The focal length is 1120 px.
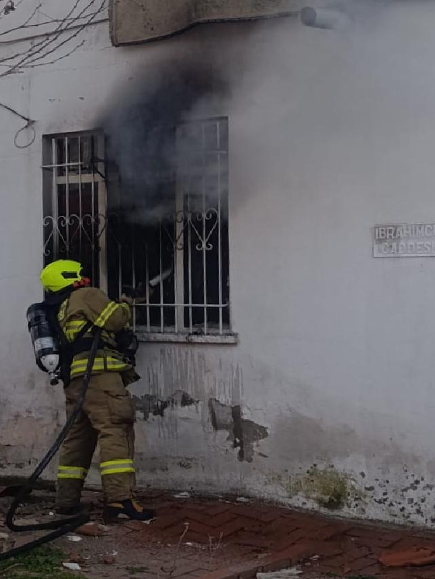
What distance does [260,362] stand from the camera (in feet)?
25.6

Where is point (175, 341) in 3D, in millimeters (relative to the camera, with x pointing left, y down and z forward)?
(311, 378, 8214)

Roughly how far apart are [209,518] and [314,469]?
775 mm

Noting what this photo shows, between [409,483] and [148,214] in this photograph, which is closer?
[409,483]

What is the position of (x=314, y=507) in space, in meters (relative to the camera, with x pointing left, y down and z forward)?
(-0.64, 1.45, 7.52)

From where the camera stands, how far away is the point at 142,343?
8.42 metres

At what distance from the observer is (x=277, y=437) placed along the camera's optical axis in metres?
7.71

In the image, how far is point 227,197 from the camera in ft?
26.2

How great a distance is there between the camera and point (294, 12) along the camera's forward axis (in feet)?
24.2

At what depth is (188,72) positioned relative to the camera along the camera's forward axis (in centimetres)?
806

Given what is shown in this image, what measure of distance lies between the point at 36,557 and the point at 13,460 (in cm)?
274

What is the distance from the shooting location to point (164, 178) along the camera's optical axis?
825cm

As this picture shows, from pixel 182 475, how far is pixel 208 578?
212 centimetres

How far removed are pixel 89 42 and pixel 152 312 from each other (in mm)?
2161

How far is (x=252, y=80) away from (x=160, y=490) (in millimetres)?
3058

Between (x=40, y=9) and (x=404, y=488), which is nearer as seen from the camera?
(x=404, y=488)

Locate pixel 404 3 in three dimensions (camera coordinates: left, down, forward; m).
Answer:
(-1.14, -1.75, 7.05)

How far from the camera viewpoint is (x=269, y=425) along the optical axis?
7746 mm

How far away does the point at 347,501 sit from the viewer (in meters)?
7.36

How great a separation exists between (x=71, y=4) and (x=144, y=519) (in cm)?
406
